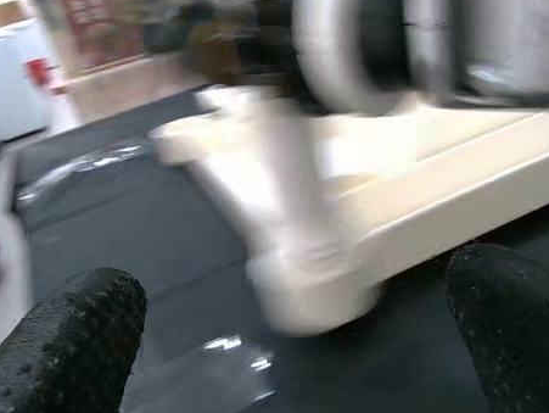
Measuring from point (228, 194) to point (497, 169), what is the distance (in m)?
0.23

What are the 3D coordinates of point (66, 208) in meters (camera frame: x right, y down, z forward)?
(-0.223, 0.003, 0.522)

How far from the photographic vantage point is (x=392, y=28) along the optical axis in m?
0.15

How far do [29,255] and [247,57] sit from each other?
1.207 ft

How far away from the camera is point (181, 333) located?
12.28 inches

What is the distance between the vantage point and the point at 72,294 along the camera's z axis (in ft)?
0.25

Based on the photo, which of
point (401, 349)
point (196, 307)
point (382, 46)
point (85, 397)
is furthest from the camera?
point (196, 307)

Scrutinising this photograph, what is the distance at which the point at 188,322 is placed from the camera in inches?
12.61

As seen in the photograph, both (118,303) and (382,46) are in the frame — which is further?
(382,46)

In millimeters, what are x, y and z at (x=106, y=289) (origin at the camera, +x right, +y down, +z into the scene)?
(-28, 14, 82)

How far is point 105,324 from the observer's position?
7.8 centimetres

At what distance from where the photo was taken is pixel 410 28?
14.8 centimetres

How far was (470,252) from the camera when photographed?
0.09m

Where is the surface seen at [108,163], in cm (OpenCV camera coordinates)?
(-20.5, -5.2, 61.0)

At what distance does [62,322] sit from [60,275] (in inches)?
14.55

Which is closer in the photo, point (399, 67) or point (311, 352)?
point (399, 67)

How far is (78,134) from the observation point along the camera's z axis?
2.503 ft

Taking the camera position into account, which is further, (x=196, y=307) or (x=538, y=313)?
(x=196, y=307)

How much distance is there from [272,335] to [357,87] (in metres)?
0.18

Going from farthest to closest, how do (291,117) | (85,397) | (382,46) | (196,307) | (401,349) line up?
(196,307) → (401,349) → (291,117) → (382,46) → (85,397)

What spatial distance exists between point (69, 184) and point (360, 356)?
0.44 metres

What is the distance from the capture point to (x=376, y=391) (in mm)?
242
